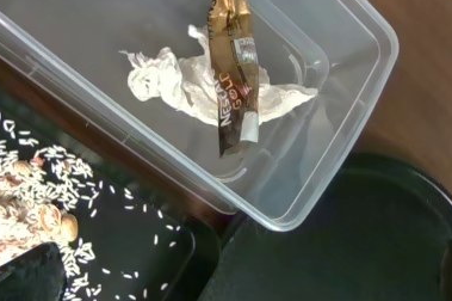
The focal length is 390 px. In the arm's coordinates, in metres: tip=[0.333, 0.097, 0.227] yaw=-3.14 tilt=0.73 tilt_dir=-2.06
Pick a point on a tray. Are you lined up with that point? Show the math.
Tray: pixel (152, 243)
Where the gripper would land if lowered straight down: (139, 213)
Error right in the picture ≈ 0.011 m
Error up in the picture ≈ -0.023 m
Picture right, in the arm's axes = (cos(yaw), sin(yaw)) = (cos(-3.14), sin(-3.14)) = (-1.000, -0.002)
Picture up, in the arm's axes = (-sin(yaw), cos(yaw)) = (0.002, -1.000)
Move = error right × picture right + error up × picture up = 0.011 × (-1.000, -0.002) + (-0.023) × (0.002, -1.000) = (-0.011, 0.023) m
Goal = tip + move = (0.333, 0.097) + (-0.011, 0.023) = (0.322, 0.120) m
Length of the move = √((-0.011)² + 0.023²) = 0.025 m
Lined up (within 0.02 m)? 0.025 ≥ 0.02, so no
